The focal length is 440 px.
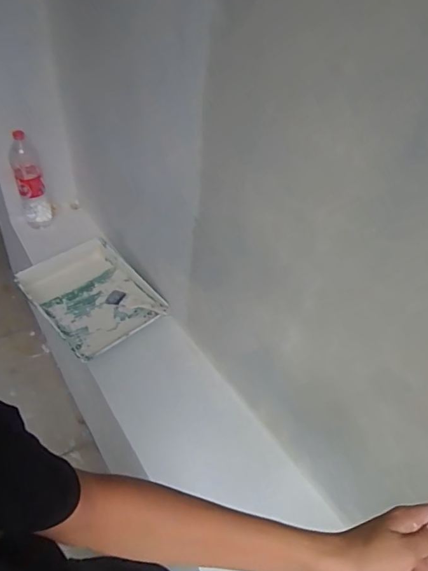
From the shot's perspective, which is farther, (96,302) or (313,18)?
(96,302)

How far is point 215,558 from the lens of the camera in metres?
0.399

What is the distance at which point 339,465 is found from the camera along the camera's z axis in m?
0.789

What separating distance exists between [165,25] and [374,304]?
0.579 m

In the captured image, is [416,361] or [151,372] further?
[151,372]

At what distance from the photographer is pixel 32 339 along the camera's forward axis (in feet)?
5.755

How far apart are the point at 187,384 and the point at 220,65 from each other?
68.5cm

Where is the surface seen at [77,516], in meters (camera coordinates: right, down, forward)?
(-0.123, 0.209, 0.396)

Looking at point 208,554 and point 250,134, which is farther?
point 250,134

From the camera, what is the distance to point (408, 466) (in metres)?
0.637

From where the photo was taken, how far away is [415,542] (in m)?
0.379

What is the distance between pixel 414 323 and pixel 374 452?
255 mm

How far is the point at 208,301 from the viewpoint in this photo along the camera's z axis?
3.331 ft

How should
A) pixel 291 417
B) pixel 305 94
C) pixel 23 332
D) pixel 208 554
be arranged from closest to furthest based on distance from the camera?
1. pixel 208 554
2. pixel 305 94
3. pixel 291 417
4. pixel 23 332

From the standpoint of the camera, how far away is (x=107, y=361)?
3.510 feet

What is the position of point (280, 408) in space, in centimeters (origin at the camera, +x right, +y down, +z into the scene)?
(13.4, 25.0, 88.8)

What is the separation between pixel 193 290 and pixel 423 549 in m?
0.757

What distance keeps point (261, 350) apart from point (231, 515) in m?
0.485

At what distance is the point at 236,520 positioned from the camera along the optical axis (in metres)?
0.406

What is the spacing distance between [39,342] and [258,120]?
51.48 inches

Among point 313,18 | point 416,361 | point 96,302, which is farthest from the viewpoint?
point 96,302

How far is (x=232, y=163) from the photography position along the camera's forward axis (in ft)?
2.899

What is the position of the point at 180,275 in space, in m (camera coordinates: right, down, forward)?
(-0.083, -0.026, 1.100)
